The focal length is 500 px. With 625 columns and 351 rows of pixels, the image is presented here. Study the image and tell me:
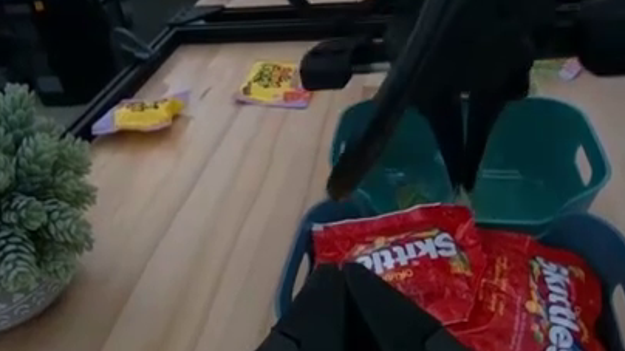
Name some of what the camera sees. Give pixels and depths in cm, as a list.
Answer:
- red packets (486, 289): 22.1 cm

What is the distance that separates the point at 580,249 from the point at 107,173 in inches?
14.03

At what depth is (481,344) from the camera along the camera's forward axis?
8.09 inches

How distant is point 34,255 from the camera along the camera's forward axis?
0.243 meters

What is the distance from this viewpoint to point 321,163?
40.9 centimetres

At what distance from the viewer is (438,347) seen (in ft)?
0.223

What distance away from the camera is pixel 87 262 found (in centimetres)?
33.9

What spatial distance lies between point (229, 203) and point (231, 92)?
18.3cm

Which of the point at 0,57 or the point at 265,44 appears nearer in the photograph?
the point at 265,44

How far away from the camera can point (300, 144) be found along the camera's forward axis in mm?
433

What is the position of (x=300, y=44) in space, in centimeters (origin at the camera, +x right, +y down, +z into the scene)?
(-1.5, -15.6, 60.6)

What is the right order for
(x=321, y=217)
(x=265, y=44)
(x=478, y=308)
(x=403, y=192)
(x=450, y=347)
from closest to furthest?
(x=450, y=347), (x=478, y=308), (x=321, y=217), (x=403, y=192), (x=265, y=44)

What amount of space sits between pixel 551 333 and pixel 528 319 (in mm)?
10

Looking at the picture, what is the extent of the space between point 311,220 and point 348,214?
0.023m

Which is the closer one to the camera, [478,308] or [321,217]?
[478,308]

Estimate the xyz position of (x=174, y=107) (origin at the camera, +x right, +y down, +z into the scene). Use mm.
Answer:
(-134, -65, 482)

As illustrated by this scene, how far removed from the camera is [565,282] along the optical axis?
23.1 centimetres

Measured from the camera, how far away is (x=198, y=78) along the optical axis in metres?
0.558
